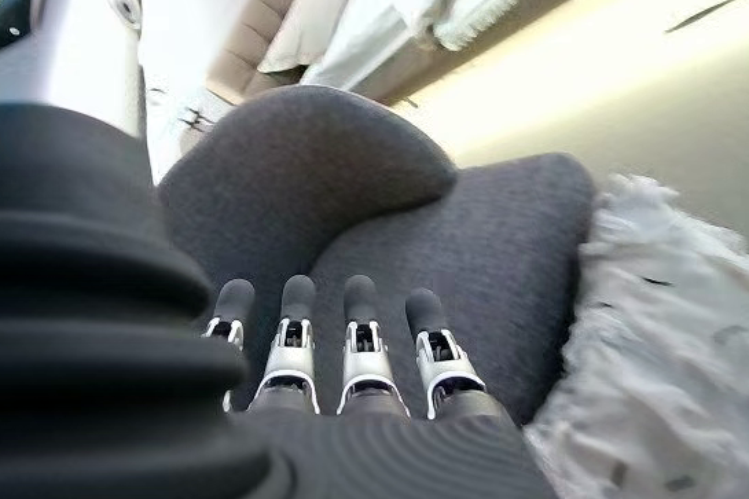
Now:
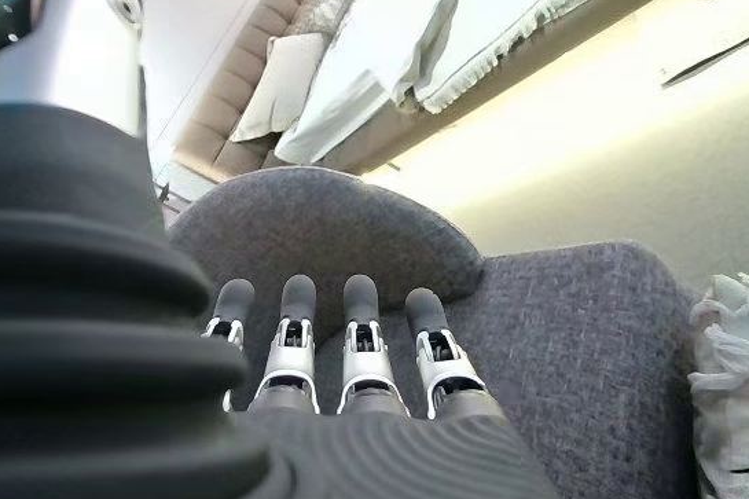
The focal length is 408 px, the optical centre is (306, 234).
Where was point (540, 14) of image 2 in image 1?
out of view
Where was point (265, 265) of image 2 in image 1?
[280, 172]
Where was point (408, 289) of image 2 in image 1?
[394, 195]
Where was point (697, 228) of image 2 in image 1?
[663, 164]
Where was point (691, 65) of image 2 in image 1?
[699, 12]
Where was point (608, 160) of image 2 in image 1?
[603, 101]
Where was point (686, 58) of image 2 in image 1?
[694, 5]
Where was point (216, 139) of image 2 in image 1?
[246, 69]
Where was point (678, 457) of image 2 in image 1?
[559, 300]
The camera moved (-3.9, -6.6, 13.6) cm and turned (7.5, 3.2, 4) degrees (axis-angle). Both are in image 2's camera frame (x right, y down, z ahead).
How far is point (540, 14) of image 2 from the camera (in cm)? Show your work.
Match in image 1: out of view, so can't triangulate
Depth by eye: about 91.0 cm
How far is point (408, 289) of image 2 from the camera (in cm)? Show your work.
Match in image 1: (394, 195)
Lens distortion: small
With the camera's turn undone = (394, 195) rotated by (-7.5, -3.2, -4) degrees = (369, 243)
Shift in y = 243 - 289 = -46 px
Pixels from centre = 243 - 234 = 9 px
Depth = (focal length * move down - pixels from centre * move ahead) / shift = (408 * (-6.6) - 9 * 13.6) / (-46) = (-2692.8 - 122.4) / (-46) = -2815.2 / (-46) = 61.2 cm
